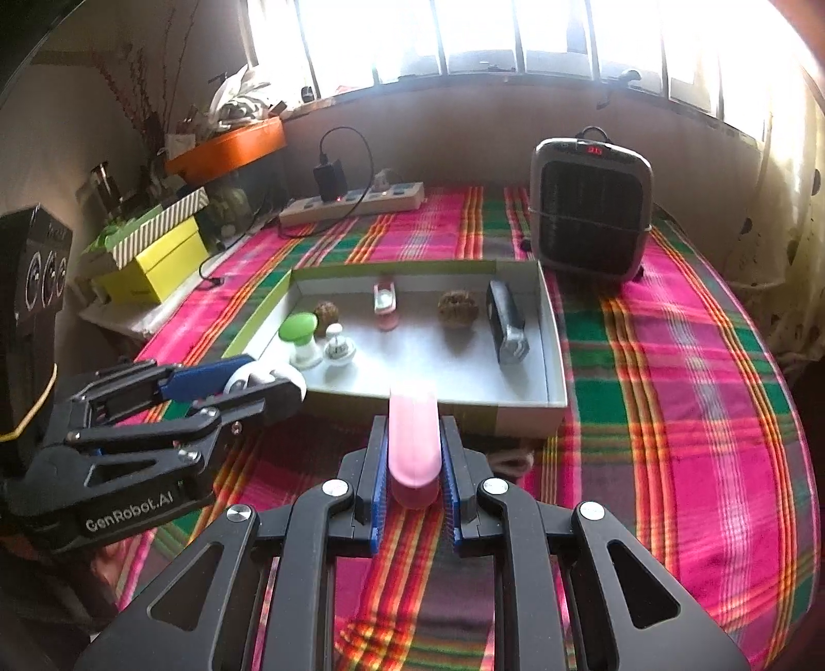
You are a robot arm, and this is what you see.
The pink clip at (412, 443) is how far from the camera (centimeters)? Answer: about 10.3 cm
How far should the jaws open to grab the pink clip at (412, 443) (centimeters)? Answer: about 1.8 cm
